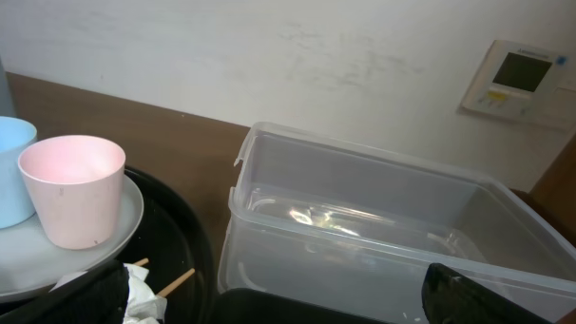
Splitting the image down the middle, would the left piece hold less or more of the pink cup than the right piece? more
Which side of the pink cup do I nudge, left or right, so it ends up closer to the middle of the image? left
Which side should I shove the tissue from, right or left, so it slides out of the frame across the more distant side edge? left
